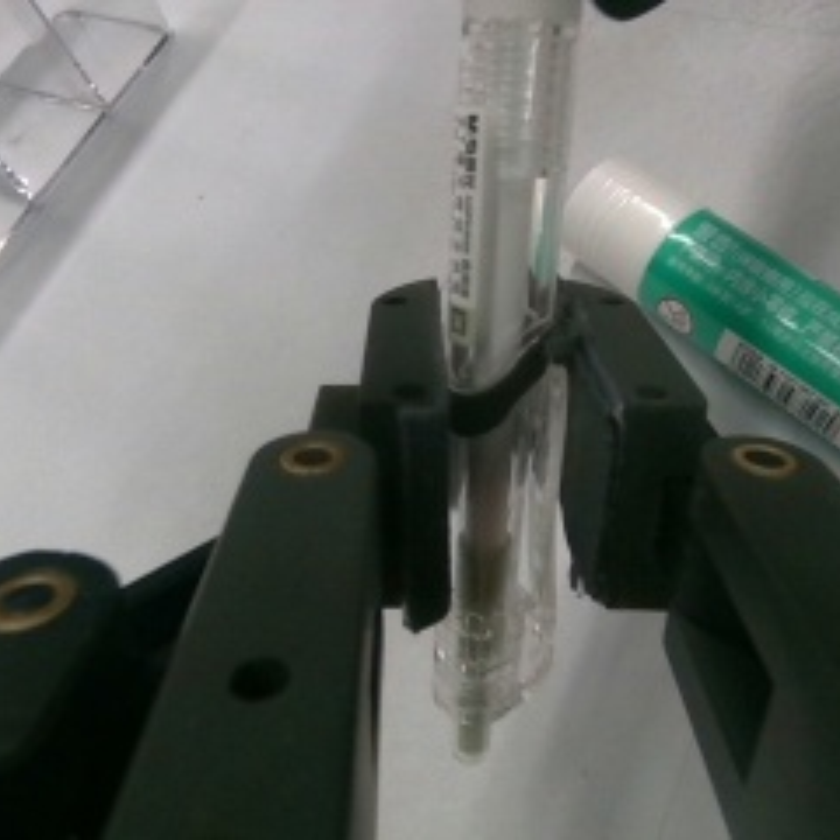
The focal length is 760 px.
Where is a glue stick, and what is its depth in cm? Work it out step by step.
Pixel: (824, 358)
Endpoints: (743, 379), (811, 277)
Apparent size = sqrt((811 - 743)^2 + (379 - 277)^2) = 123 px
Physical size ≈ 2.4 cm
Distance from the camera = focal length * physical size / apparent size = 760 * 2.4 / 123 = 14.8 cm
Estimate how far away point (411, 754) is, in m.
0.151
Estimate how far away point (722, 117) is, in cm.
20.7
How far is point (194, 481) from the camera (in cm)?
18.7
